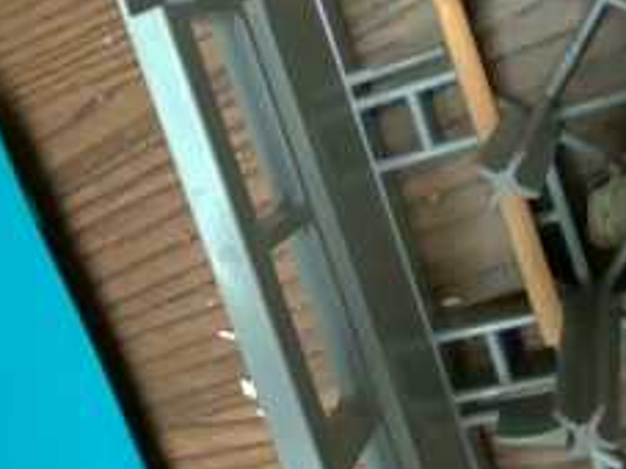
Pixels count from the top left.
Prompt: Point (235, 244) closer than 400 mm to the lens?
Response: yes

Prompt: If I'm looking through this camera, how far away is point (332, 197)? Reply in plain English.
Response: I'd estimate 227 mm.

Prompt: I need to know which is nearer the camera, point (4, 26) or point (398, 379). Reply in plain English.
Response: Point (398, 379) is nearer the lens.

